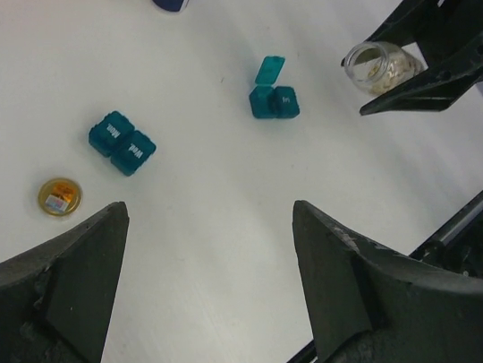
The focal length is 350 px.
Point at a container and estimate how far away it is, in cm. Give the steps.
Location: (378, 66)
Edges: (351, 80), (404, 50)
Size in the image = sqrt((404 - 351)^2 + (80 - 50)^2) = 61 px
Actual size: about 5.3 cm
Distance from the camera = focal length * actual size / size in the image = 350 * 5.3 / 61 = 30.4 cm
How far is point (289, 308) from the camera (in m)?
0.37
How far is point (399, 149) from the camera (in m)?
0.51
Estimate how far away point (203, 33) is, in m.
0.45
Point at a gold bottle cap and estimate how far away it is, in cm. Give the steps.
Location: (60, 193)
Edges: (39, 193), (80, 201)
Size in the image = sqrt((80 - 39)^2 + (201 - 193)^2) = 42 px
Actual size: about 3.5 cm
Distance from the camera = focal length * actual size / size in the image = 350 * 3.5 / 42 = 29.2 cm
